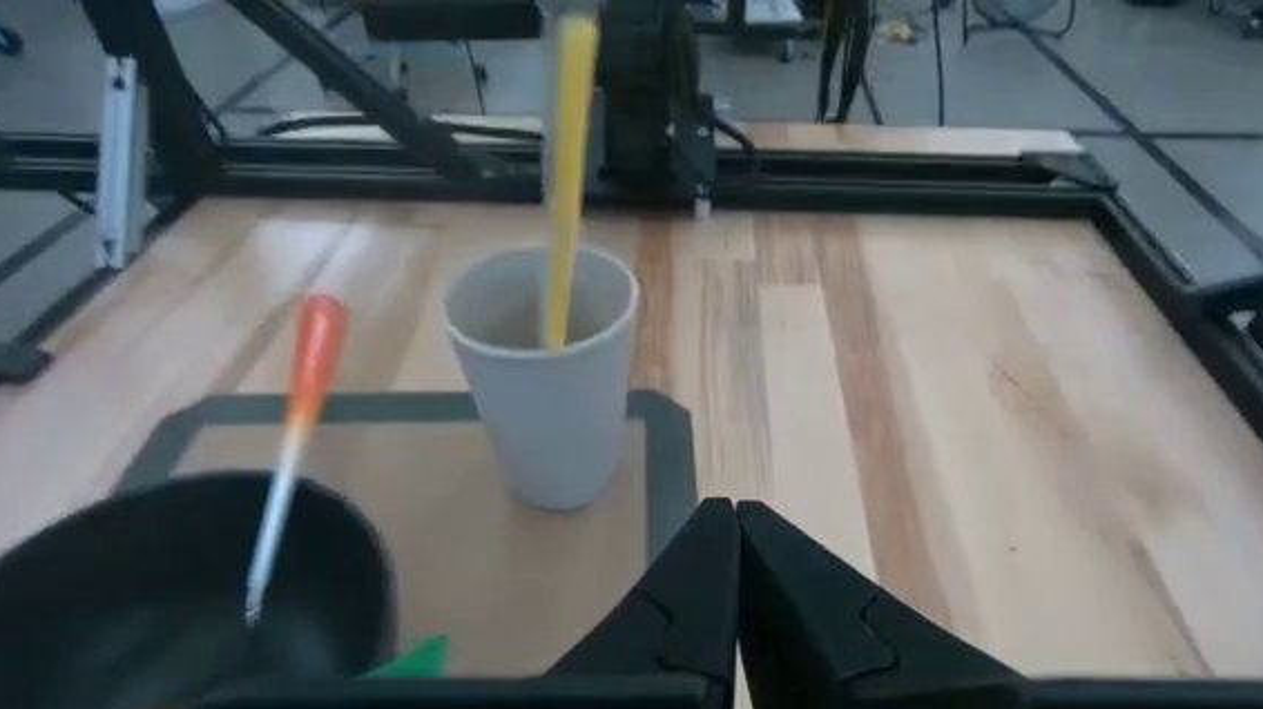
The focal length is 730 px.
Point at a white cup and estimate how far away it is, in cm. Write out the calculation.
Position in the image: (547, 393)
Edges: (467, 379), (628, 379)
Apparent span = 628 - 467 = 161 px
Real span ~ 6.6 cm
Distance from the camera = focal length * real span / apparent span = 730 * 6.6 / 161 = 29.9 cm
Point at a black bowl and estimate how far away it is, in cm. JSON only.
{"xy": [101, 636], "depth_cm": 25.6}
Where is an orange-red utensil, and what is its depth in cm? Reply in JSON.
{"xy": [324, 313], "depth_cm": 26.9}
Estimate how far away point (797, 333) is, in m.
0.452
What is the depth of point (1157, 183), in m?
2.373
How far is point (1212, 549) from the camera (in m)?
0.332
